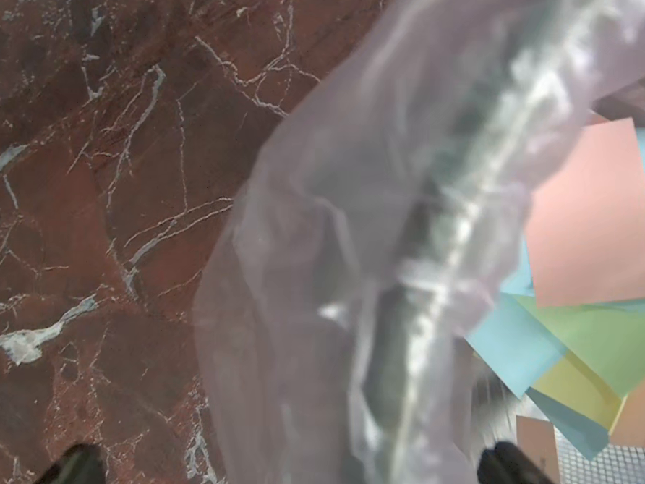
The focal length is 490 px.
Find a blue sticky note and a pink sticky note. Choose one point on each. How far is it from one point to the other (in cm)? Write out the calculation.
Blue sticky note: pixel (520, 349), depth: about 24.4 cm
Pink sticky note: pixel (592, 232), depth: about 22.2 cm
Difference in the image plane: about 6.1 cm
Depth difference = 24.4 - 22.2 = 2.2 cm
Distance = sqrt(difference in the image plane^2 + depth difference^2) = sqrt(6.1^2 + 2.2^2) = 6.5 cm
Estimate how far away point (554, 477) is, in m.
0.25
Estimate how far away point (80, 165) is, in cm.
31.9
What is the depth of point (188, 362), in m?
0.33
